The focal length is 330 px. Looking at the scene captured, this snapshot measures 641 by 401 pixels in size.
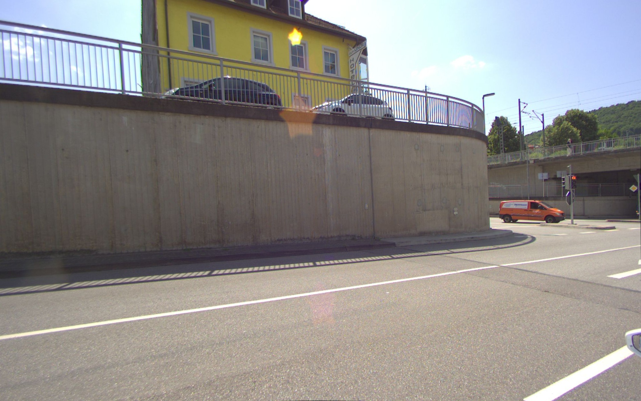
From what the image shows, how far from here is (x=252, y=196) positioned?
31.7 feet

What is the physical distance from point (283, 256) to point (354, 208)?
3.99m

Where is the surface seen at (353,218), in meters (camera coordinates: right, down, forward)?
(1.08, 0.52, 11.55)

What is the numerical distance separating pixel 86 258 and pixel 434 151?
1237 cm

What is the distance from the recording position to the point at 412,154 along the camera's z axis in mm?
13145

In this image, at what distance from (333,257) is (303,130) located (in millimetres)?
4183

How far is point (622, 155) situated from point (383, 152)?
34.9m

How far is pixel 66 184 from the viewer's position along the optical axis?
24.4 ft

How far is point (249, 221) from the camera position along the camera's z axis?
9.65 m

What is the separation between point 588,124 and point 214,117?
82.4 metres

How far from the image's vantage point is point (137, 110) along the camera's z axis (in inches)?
322

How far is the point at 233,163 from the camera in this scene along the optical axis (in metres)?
9.39

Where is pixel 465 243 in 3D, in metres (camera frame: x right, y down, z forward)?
(4.88, 1.34, 11.26)

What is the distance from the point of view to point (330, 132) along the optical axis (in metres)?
11.1

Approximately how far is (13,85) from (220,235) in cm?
541

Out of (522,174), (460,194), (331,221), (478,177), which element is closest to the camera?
(331,221)

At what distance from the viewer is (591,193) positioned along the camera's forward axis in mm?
34606

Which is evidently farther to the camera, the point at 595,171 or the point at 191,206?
the point at 595,171

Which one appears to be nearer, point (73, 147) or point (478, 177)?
point (73, 147)

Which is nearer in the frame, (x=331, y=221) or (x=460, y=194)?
(x=331, y=221)

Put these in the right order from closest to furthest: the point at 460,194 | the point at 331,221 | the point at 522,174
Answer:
1. the point at 331,221
2. the point at 460,194
3. the point at 522,174

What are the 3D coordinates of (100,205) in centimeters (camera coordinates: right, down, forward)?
(-527, 4, 777)

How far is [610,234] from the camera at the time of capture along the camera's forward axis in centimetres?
1513
